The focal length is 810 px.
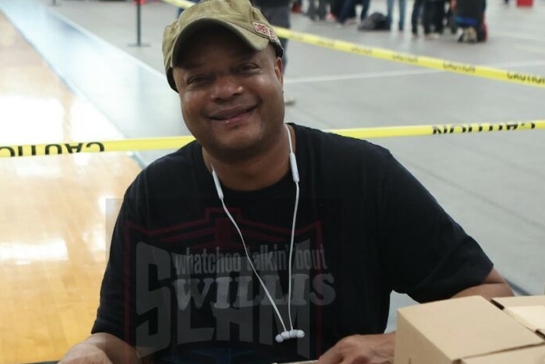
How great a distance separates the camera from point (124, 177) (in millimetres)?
5411

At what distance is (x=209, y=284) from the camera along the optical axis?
172 cm

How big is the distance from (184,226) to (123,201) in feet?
0.57

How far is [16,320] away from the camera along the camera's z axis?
3.42m

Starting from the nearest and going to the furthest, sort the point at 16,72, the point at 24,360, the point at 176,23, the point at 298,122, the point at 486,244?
the point at 176,23 → the point at 24,360 → the point at 486,244 → the point at 298,122 → the point at 16,72

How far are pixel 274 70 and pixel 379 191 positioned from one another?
34 cm

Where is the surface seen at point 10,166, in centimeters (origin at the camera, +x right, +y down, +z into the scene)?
(-186, -11, 567)

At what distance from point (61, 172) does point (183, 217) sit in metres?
4.02

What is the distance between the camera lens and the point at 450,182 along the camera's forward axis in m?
5.26

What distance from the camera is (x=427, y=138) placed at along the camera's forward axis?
20.9 ft

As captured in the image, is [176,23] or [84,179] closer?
[176,23]

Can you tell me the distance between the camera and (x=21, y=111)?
7415mm

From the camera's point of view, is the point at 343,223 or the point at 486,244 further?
the point at 486,244

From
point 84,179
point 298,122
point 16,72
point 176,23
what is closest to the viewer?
point 176,23

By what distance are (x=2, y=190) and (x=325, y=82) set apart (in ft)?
14.4

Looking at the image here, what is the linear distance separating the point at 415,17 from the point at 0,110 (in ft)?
25.9

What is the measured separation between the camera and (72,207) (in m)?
4.86

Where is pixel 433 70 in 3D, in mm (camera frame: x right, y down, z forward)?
(1858, -1292, 9510)

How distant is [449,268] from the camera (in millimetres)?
1699

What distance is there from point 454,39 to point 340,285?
449 inches

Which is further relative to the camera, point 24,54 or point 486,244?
point 24,54

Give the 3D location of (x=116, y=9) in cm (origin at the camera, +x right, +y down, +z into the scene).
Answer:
(-344, -382, 1770)

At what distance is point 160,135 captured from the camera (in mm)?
6285
